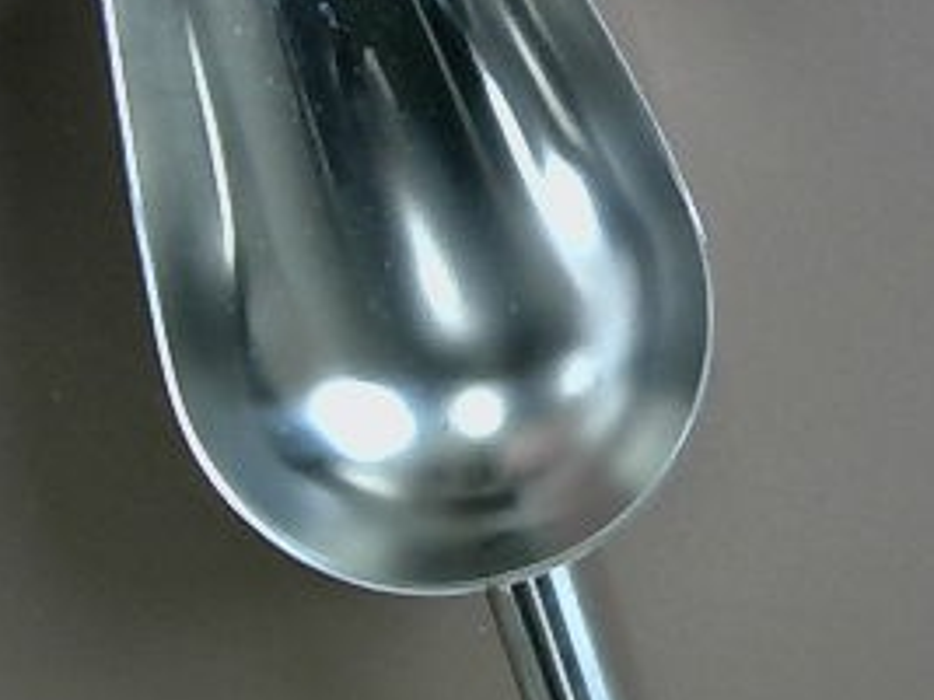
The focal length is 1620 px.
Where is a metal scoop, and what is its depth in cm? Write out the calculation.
Pixel: (421, 257)
Edges: (194, 448), (705, 363)
Span in pixels = √((705 − 194)² + (448 − 363)²) = 518 px
Physical span ≈ 9.1 cm
Distance = focal length × physical span ÷ span in pixels = 1620 × 9.1 ÷ 518 = 28.5 cm
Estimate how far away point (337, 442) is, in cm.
29.7
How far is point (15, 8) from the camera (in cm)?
30.1
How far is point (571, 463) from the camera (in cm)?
29.8
